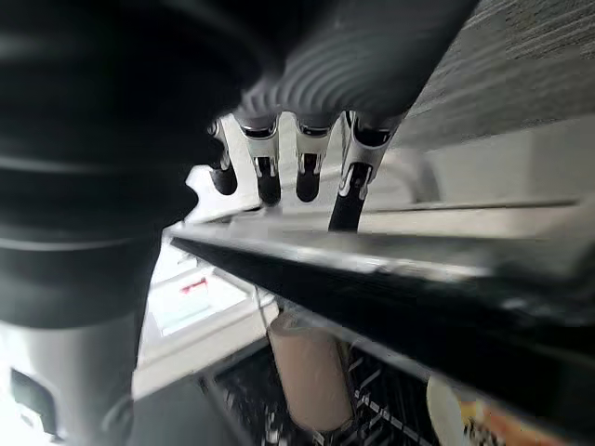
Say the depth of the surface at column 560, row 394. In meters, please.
Approximately 0.062 meters.
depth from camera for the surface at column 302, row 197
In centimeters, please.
Approximately 18.6 centimeters.
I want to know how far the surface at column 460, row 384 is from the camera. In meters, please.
Approximately 0.074 meters.
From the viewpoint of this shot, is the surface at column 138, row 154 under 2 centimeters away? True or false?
False.
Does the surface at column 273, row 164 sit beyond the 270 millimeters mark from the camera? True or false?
False.
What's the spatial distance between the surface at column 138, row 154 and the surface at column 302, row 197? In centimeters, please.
Approximately 14.3 centimeters.
